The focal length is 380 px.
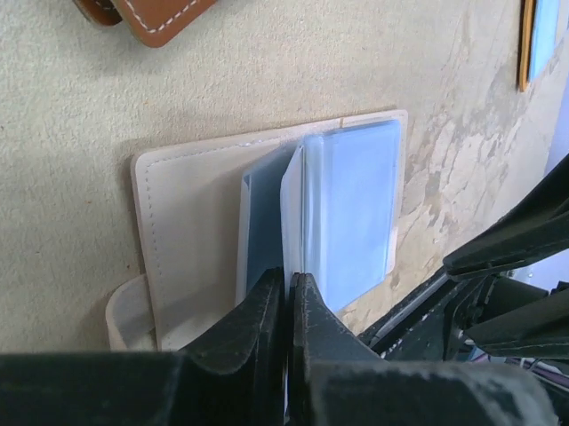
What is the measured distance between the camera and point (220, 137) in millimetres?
139

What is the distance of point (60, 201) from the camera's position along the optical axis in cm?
10.8

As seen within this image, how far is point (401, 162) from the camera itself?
0.768 ft

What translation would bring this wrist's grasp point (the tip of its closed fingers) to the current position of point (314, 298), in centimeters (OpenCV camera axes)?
(0.6, -0.1, -4.0)

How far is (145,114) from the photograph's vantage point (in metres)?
0.118

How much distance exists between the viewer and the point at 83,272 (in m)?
0.117

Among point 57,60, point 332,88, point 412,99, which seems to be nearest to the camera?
point 57,60

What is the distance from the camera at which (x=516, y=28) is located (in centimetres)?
32.1

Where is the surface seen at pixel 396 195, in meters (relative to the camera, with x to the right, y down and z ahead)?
(0.072, -0.011, 0.241)

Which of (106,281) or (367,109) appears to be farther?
(367,109)

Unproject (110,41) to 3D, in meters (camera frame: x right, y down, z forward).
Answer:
(-0.047, -0.046, 0.106)

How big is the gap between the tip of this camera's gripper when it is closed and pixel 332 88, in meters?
0.088

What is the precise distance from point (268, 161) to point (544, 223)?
9.6 cm

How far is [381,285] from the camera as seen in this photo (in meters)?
0.261

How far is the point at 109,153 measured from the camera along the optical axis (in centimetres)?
11.4

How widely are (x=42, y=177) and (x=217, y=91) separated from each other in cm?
5.9

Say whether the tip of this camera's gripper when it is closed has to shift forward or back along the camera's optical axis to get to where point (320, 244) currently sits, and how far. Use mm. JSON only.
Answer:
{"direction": "forward", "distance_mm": 30}

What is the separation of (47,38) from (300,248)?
0.109m

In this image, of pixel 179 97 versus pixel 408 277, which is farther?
pixel 408 277

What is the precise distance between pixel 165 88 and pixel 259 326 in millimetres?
78

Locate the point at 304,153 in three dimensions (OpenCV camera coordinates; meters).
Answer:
(0.009, -0.025, 0.160)

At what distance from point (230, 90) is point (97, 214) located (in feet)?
0.198

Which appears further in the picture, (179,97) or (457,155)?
(457,155)

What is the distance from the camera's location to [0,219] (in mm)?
100

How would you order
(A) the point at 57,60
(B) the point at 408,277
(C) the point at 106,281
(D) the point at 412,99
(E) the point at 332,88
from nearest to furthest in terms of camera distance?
(A) the point at 57,60
(C) the point at 106,281
(E) the point at 332,88
(D) the point at 412,99
(B) the point at 408,277

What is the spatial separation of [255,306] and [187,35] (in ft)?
0.279

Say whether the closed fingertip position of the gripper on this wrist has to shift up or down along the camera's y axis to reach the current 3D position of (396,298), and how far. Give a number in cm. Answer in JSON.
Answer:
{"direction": "down", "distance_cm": 4.0}
